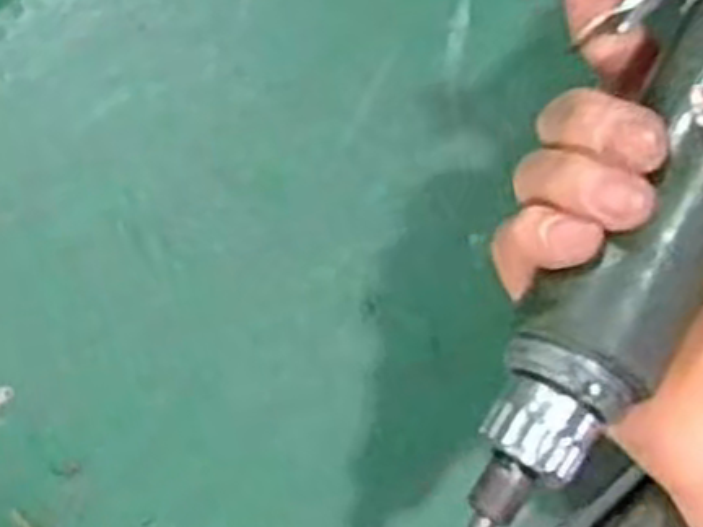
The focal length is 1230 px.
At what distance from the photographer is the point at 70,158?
42.5cm

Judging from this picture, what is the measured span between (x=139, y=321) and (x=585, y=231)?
0.534 ft

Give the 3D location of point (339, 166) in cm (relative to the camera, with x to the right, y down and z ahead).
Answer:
(-0.4, -3.4, 43.3)

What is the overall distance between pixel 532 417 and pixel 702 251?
0.061m

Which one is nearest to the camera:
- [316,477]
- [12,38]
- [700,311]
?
[700,311]

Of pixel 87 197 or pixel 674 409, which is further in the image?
pixel 87 197

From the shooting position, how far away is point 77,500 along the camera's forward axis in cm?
39.6

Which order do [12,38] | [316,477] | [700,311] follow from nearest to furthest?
[700,311] < [316,477] < [12,38]

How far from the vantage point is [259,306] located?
0.414 meters

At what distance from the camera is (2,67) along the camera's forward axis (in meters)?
0.434

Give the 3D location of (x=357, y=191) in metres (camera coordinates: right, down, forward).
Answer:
(0.002, -0.025, 0.430)

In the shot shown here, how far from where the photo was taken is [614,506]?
1.294 ft

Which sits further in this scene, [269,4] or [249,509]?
[269,4]

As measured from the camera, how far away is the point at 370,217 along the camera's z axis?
0.427 meters

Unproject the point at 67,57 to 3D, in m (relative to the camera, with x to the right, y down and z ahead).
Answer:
(-0.102, -0.074, 0.437)

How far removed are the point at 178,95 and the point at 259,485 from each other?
14.1 centimetres

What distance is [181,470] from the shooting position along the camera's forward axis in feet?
1.307

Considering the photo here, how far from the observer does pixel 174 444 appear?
401 mm

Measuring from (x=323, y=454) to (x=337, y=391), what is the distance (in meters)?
0.021

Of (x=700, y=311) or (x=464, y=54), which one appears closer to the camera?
(x=700, y=311)

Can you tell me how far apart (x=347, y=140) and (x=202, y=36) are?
0.215ft

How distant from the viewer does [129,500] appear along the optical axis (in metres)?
0.396

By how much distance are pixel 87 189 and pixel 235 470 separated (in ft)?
0.362
